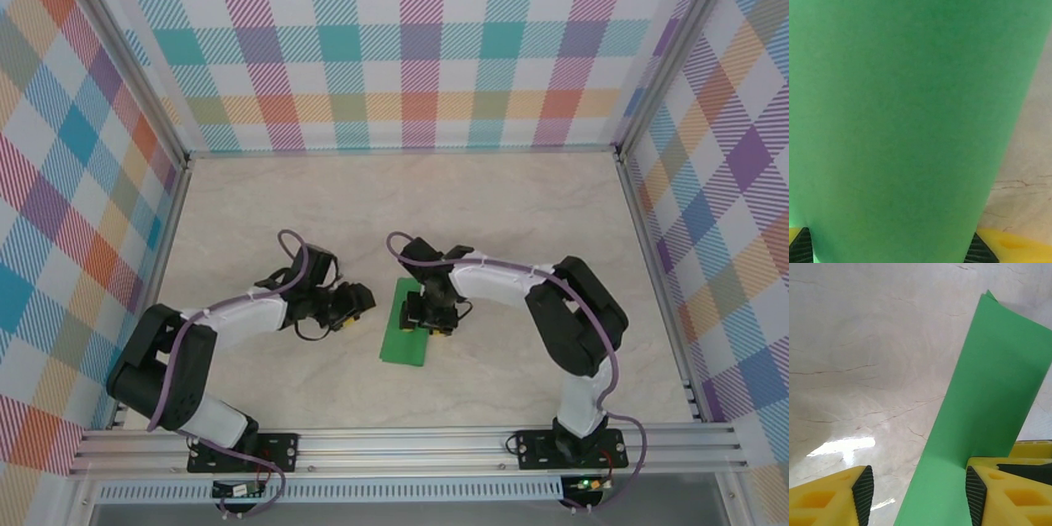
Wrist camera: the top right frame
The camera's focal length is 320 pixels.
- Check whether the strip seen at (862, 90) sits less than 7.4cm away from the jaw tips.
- yes
